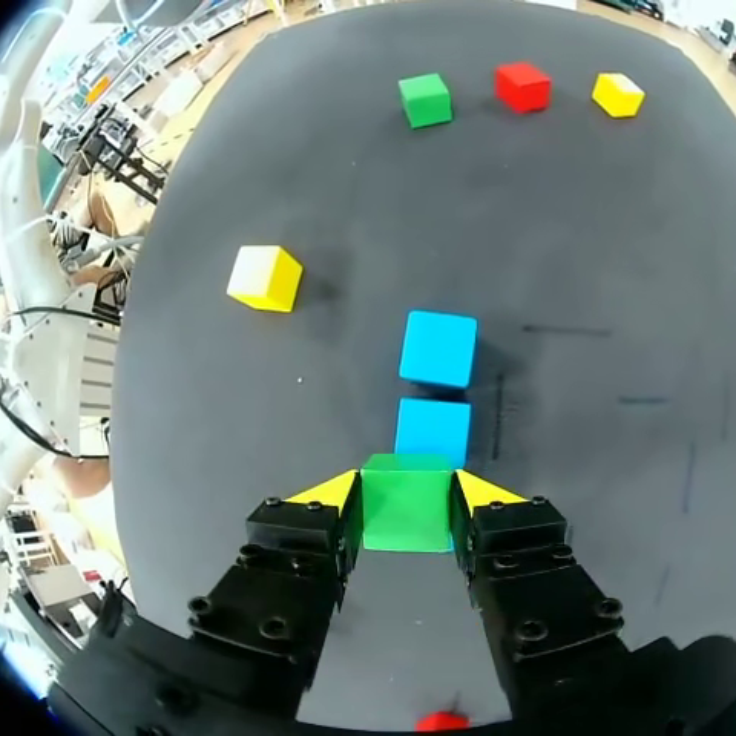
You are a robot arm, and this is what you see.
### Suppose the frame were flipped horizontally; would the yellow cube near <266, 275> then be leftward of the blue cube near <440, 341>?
no

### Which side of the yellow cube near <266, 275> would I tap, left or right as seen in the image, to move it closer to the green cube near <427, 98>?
left

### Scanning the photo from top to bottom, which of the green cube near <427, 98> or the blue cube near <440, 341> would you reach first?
the green cube

